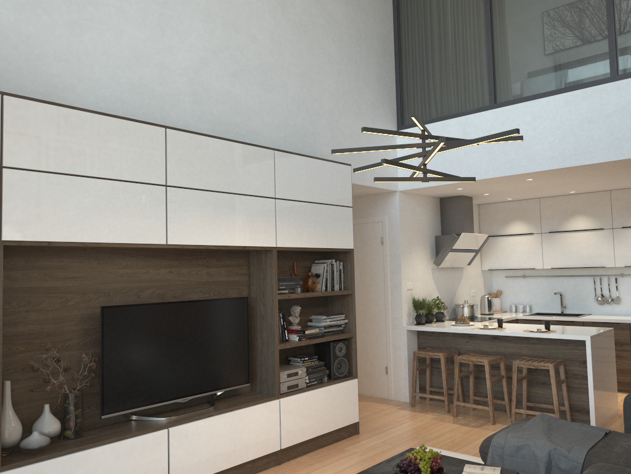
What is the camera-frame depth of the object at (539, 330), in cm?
534.6
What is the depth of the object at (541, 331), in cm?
538.0
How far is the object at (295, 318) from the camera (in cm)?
479.5
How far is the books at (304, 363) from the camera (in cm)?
478.8
